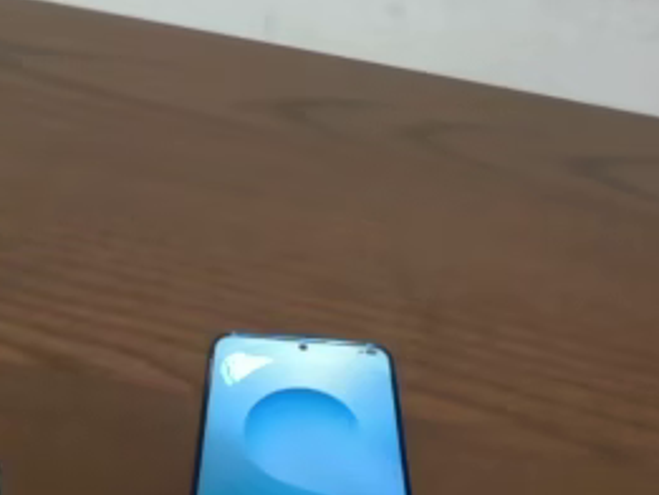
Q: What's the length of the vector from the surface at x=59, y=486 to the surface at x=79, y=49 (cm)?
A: About 35.6cm, straight-line.
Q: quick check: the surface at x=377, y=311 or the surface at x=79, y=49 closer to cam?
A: Looks like the surface at x=377, y=311.
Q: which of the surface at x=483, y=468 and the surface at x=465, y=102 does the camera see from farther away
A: The surface at x=465, y=102.
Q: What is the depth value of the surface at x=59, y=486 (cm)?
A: Around 28.9cm.
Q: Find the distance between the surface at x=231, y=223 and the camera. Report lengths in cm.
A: The depth is 42.4cm.
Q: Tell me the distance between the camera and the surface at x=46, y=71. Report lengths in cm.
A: It's about 52.5cm away.
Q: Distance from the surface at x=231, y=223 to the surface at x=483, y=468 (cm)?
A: I get 17.9cm.
